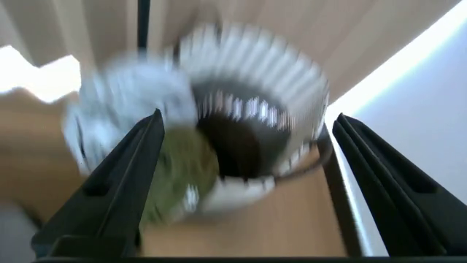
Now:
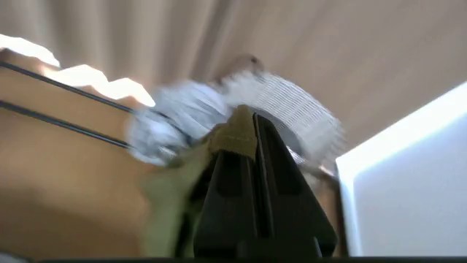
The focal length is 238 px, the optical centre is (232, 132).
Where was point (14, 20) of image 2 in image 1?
out of view
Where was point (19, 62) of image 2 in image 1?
out of view
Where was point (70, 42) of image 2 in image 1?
out of view
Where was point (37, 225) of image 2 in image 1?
out of view
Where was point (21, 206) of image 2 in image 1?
out of view
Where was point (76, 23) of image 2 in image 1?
out of view
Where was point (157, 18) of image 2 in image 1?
out of view
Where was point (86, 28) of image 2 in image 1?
out of view
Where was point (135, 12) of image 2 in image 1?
out of view
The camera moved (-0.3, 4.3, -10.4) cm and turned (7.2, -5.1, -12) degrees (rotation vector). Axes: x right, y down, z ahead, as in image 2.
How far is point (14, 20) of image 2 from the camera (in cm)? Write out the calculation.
In image 1: out of view, so can't triangulate
Depth ≈ 76.2 cm
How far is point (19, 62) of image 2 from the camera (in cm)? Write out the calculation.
In image 1: out of view, so can't triangulate
Depth ≈ 85.1 cm
